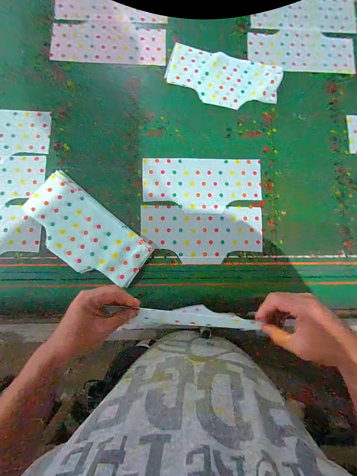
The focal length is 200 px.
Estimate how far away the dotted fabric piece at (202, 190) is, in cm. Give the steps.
Opposite edges: (142, 186), (261, 186)
Actual size: about 28.4 cm
Size in the image = 261 - 142 = 119 px
Depth = focal length * actual size / size in the image = 200 * 28.4 / 119 = 47.7 cm
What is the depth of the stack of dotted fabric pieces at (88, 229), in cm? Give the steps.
Opposite edges: (33, 193), (134, 277)
Actual size: about 29.4 cm
Size in the image = sqrt((134 - 33)^2 + (277 - 193)^2) = 131 px
Depth = focal length * actual size / size in the image = 200 * 29.4 / 131 = 44.9 cm
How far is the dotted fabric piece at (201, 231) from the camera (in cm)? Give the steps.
Opposite edges: (140, 234), (262, 234)
Actual size: about 28.3 cm
Size in the image = 262 - 140 = 122 px
Depth = focal length * actual size / size in the image = 200 * 28.3 / 122 = 46.4 cm
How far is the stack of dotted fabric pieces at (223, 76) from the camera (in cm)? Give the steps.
Opposite edges: (166, 66), (277, 94)
Actual size: about 29.0 cm
Size in the image = sqrt((277 - 166)^2 + (94 - 66)^2) = 114 px
Depth = focal length * actual size / size in the image = 200 * 29.0 / 114 = 50.9 cm
